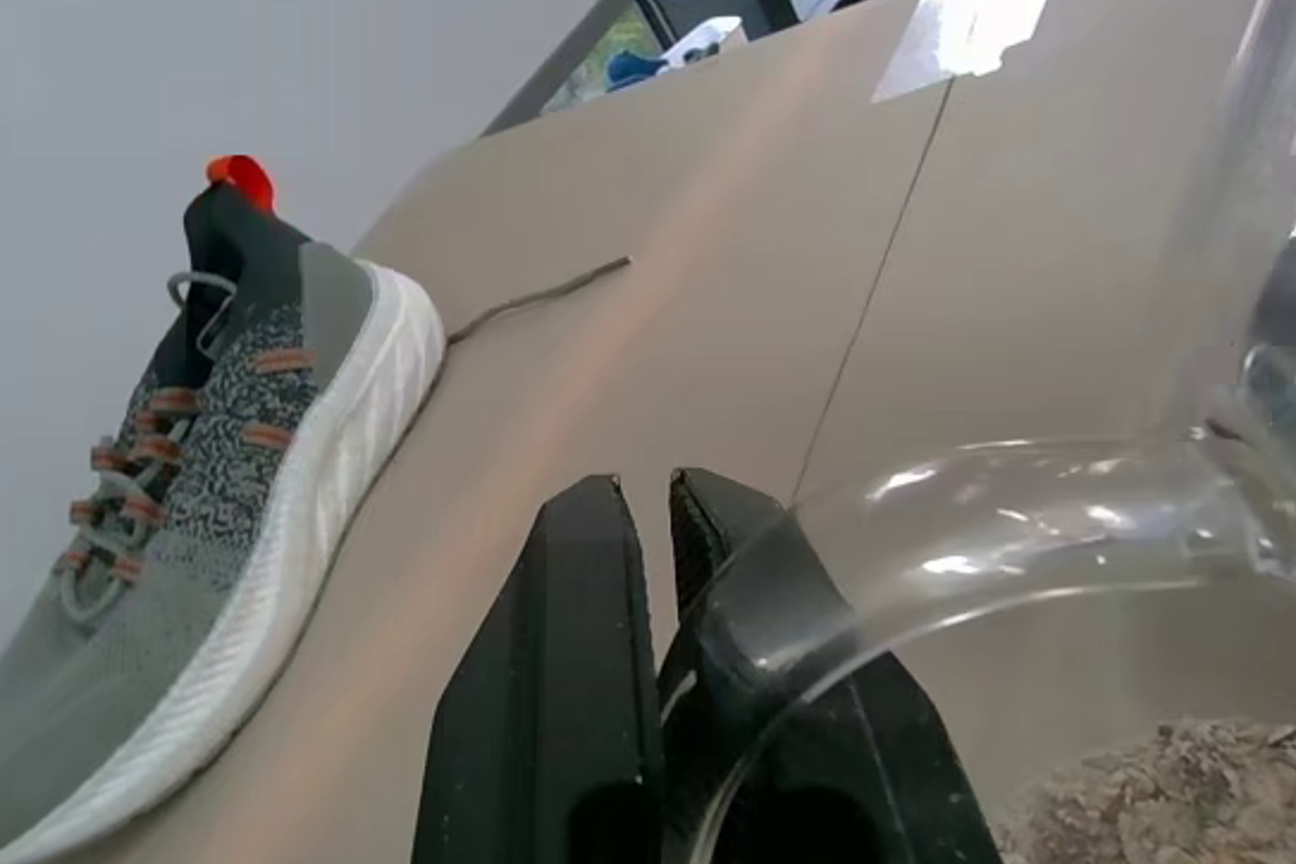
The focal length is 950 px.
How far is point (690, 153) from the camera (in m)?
0.418
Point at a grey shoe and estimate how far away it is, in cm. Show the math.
Position in the image: (289, 375)
Opposite edges: (28, 862), (333, 249)
Size in pixels = sqrt((333 - 28)**2 + (862 - 249)**2) = 685 px
Physical size ~ 23.5 cm
Distance from the camera = focal length * physical size / size in pixels = 950 * 23.5 / 685 = 32.6 cm
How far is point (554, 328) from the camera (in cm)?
37.4
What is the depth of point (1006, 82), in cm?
32.1
